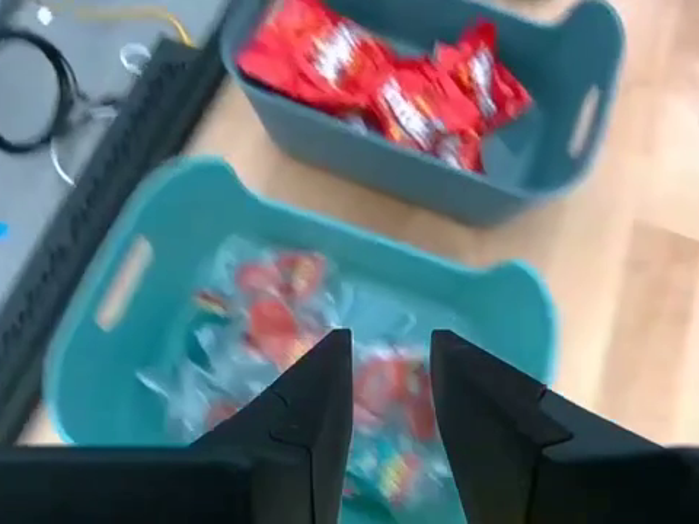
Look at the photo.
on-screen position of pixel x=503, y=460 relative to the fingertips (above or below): below
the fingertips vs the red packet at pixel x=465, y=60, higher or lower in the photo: lower
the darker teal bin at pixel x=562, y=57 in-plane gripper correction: right by 0.12 metres and up by 0.08 metres
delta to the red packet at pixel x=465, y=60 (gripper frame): right by 0.06 metres, up by 0.08 metres and forward by 0.23 metres
